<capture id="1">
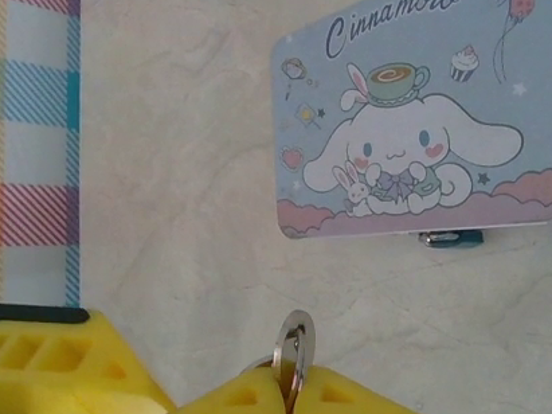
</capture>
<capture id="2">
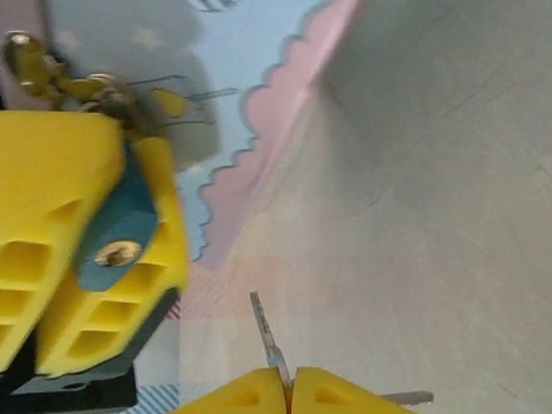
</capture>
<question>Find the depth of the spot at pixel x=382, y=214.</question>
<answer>Approximately 0.197 meters.</answer>
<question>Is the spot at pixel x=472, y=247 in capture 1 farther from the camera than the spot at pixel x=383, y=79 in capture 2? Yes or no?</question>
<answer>Yes.</answer>
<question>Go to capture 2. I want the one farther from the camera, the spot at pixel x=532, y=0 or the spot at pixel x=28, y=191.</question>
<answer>The spot at pixel x=532, y=0.</answer>
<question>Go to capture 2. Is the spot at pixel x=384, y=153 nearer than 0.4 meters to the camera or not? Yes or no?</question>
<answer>Yes.</answer>
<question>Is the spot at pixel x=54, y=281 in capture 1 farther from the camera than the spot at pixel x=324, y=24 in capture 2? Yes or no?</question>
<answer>Yes.</answer>
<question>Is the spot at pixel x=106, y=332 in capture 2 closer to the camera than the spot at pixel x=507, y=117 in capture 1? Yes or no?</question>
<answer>Yes.</answer>
